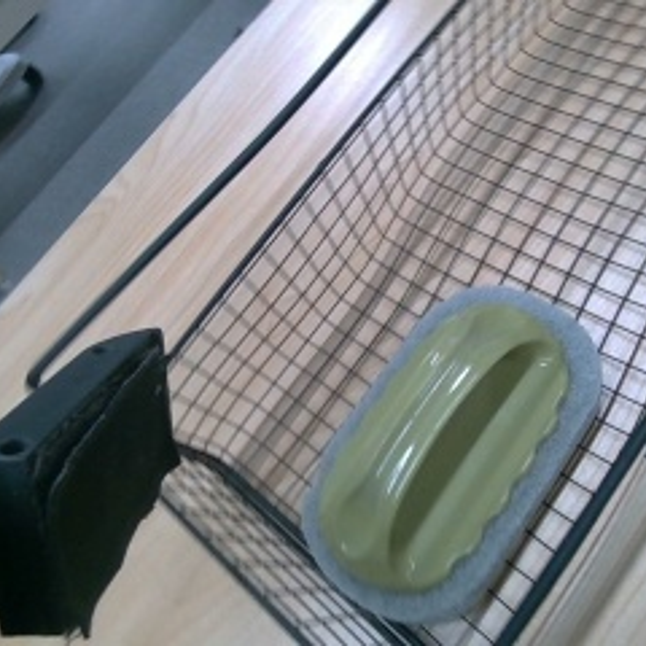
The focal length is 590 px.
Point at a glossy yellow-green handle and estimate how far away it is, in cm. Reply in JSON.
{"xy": [456, 423], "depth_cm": 19.6}
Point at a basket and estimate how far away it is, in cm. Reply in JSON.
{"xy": [580, 157], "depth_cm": 27.9}
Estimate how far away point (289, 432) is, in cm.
27.4
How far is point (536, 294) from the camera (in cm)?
26.0
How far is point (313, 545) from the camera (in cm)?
21.3
